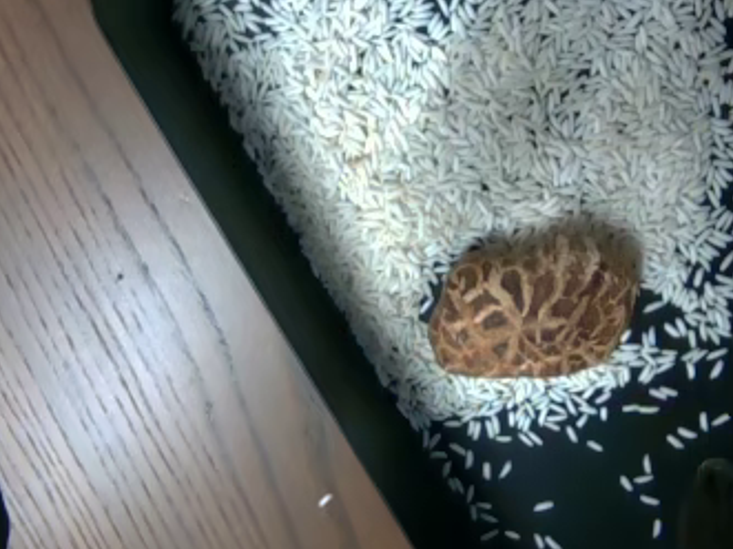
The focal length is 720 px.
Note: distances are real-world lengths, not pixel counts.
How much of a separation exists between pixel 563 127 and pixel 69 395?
0.617 feet

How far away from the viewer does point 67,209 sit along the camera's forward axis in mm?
234

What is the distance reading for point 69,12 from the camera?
219 millimetres

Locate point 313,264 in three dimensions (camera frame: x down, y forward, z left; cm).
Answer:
(-0.3, 23.3, 1.7)

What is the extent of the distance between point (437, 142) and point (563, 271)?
5.4cm

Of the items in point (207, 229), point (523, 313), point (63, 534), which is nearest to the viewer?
point (523, 313)

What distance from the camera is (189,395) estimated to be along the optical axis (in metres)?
0.248

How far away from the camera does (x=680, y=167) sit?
0.221 meters

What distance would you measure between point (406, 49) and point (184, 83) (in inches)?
2.71

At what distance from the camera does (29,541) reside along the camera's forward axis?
264 mm

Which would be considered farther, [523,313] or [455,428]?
[455,428]

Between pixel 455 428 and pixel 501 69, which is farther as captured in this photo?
pixel 455 428

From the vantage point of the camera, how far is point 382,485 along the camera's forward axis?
0.770ft

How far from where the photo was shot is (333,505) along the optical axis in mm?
256

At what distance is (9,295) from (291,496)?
120 mm

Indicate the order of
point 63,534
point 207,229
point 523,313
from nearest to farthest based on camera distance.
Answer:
point 523,313 → point 207,229 → point 63,534

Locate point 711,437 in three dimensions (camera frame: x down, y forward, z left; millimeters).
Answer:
(53, 241, -114)

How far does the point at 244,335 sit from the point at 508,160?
103mm

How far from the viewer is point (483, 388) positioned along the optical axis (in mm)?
241

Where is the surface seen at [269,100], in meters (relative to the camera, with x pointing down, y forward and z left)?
(-0.054, 0.221, 0.030)

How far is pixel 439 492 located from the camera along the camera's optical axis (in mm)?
248

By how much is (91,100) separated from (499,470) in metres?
0.182

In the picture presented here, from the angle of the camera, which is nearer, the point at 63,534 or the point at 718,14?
the point at 718,14
